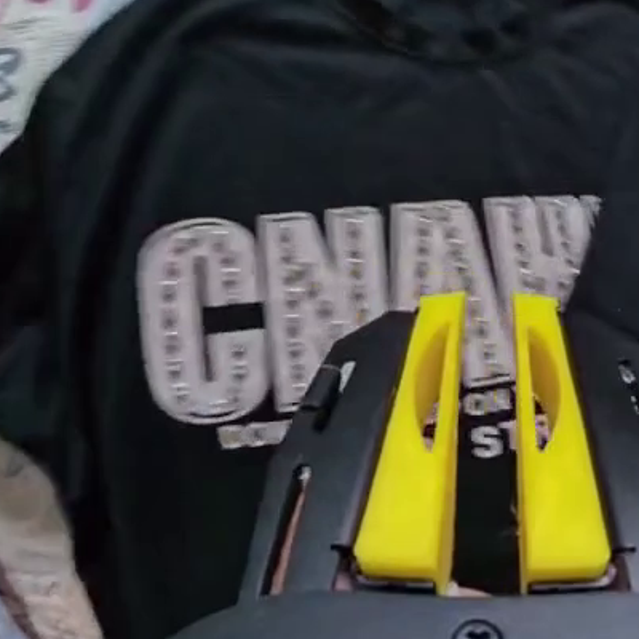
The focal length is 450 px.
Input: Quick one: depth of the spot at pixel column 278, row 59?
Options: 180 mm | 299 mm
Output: 299 mm
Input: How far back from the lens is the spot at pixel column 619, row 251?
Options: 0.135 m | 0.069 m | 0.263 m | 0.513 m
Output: 0.263 m
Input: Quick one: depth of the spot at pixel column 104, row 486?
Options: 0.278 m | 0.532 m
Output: 0.278 m
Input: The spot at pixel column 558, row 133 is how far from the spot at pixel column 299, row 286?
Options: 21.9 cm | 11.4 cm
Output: 21.9 cm
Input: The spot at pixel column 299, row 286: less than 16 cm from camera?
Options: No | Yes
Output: No
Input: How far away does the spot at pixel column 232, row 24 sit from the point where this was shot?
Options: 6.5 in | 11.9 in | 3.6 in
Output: 11.9 in
